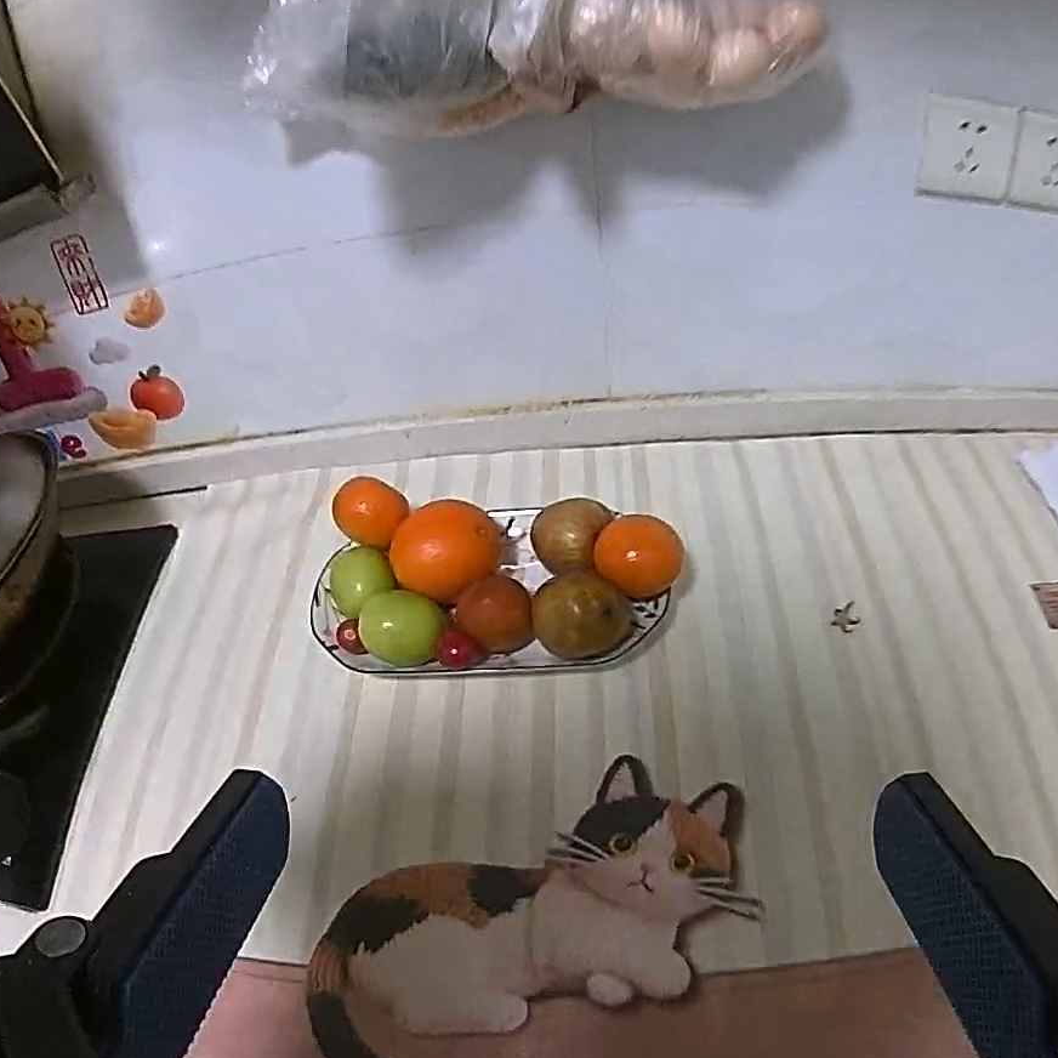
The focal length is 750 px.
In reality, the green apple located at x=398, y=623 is two inches wide.
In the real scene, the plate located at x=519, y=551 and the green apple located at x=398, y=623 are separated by six inches, point to point.
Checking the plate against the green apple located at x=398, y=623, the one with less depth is the green apple.
